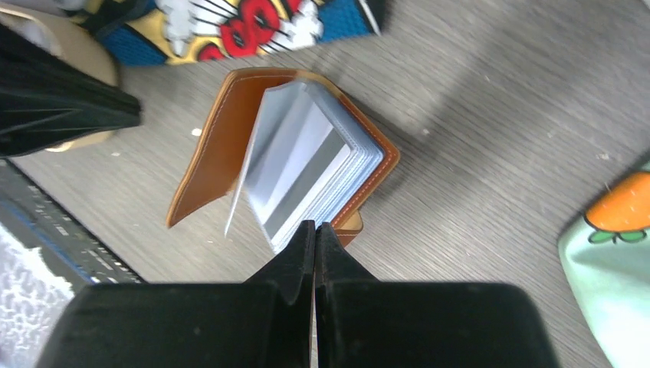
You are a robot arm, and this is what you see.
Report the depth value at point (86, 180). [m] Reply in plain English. Somewhere near 0.336 m.
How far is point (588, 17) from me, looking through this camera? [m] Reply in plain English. That's 0.149 m.
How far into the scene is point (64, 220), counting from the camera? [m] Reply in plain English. Roughly 0.376 m.
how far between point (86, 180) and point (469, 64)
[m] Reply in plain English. Approximately 0.363 m.
